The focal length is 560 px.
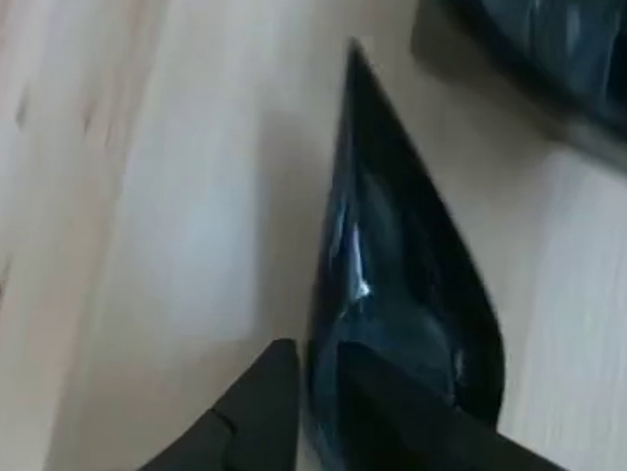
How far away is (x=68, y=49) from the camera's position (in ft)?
0.775

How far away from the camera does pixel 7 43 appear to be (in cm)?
22.6

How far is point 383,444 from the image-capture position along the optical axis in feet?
0.249

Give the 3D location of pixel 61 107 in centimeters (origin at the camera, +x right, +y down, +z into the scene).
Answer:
(-10.8, -5.5, 23.3)

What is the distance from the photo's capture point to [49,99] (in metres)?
0.232

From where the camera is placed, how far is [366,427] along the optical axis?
83mm

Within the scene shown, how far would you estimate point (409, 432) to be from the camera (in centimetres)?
6.9

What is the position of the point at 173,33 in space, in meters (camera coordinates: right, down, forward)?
(-0.053, -0.075, 0.209)

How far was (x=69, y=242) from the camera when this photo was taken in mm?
231

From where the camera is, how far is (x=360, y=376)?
0.088m

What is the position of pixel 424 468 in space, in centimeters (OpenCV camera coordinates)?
(1.2, 2.6, 6.3)

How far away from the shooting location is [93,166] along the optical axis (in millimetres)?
238
